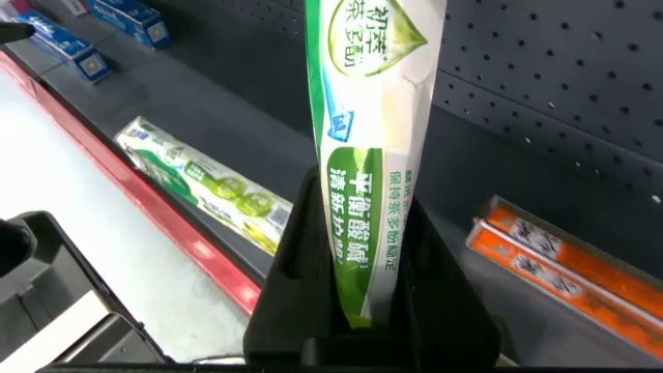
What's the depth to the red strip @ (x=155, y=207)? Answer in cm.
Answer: 39.1 centimetres
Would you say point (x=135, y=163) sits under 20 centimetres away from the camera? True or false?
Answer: False
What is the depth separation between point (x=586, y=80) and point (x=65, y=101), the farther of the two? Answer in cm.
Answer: 24.0 centimetres
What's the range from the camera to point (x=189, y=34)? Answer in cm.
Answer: 60.0 centimetres
